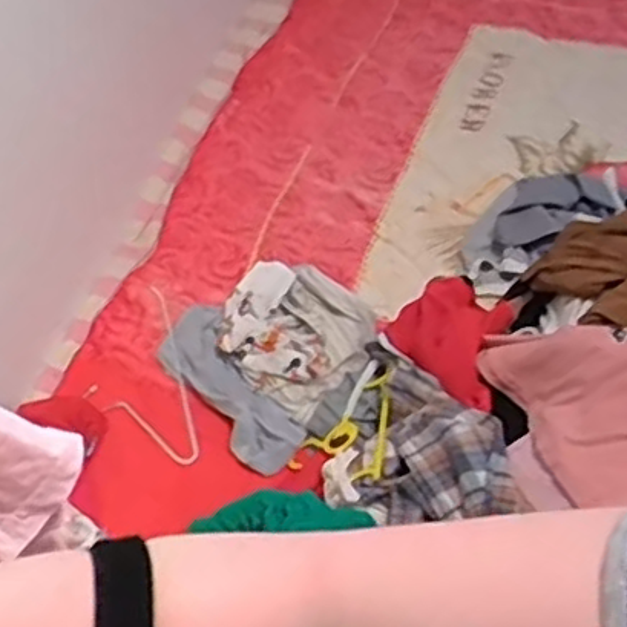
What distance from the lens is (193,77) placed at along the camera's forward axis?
1809mm

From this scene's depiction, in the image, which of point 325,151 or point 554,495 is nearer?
point 554,495

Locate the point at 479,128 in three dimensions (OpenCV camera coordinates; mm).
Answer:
(317, -356, 1735)

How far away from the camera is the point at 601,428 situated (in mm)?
1037

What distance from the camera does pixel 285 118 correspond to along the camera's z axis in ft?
5.947

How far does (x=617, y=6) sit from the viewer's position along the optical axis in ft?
6.147

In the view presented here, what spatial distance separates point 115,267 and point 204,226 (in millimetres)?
175

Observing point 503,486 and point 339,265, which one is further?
point 339,265

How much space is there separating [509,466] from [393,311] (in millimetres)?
455

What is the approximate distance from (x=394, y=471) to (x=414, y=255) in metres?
0.539

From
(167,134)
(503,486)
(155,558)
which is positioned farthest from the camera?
(167,134)

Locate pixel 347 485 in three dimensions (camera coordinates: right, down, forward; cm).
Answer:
(4.4, 22.5, 116.9)

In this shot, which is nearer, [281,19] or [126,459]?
[126,459]

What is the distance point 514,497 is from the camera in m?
1.049

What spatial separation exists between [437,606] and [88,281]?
1.318 m

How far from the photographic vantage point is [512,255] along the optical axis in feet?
4.785

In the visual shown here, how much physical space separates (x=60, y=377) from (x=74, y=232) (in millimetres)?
289

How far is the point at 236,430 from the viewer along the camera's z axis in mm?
1296

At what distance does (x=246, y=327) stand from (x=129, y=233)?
0.351m

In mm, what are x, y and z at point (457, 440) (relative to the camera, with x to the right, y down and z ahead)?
(176, 156, 1099)

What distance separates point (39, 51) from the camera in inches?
64.05

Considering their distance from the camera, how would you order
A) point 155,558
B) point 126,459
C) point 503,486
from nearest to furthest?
point 155,558
point 503,486
point 126,459

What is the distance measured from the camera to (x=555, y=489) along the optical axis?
3.440 feet
